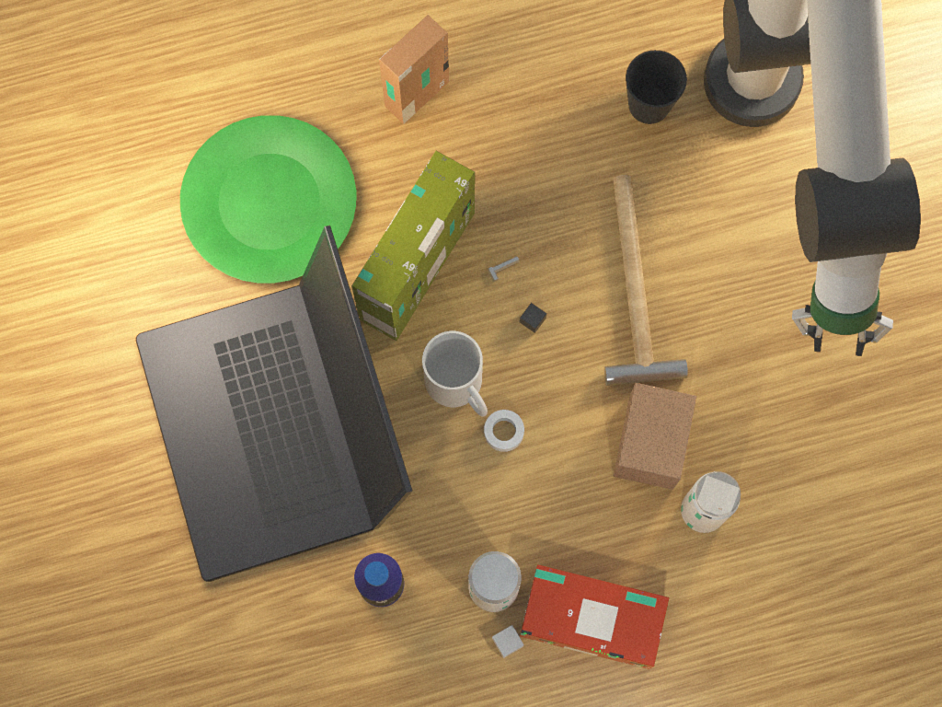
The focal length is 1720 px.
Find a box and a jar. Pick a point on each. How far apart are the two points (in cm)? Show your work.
Box: pixel (594, 617), depth ≈ 221.5 cm
Jar: pixel (710, 502), depth ≈ 216.7 cm
Offset in the image plane ≈ 20.8 cm
Depth offset = 221.5 - 216.7 = 4.8 cm
Total distance = √(offset in the image plane² + depth offset²) = √(20.8² + 4.8²) = 21.3 cm
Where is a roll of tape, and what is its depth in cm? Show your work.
Position in the image: (504, 417)
Edge pixels: (504, 410), (504, 451)
Size in the image = 451 - 410 = 41 px
True size ≈ 5.6 cm
Distance from the camera = focal length × true size / size in the image = 1720 × 5.6 / 41 = 234.9 cm
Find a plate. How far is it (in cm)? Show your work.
Position in the image: (266, 197)
Edge pixels: (198, 251), (336, 144)
Size in the image = √((336 - 198)² + (251 - 144)²) = 175 px
True size ≈ 24.3 cm
Distance from the camera = focal length × true size / size in the image = 1720 × 24.3 / 175 = 238.8 cm
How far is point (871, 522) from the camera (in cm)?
230.8
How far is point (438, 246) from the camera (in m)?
2.279
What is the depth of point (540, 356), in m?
2.361
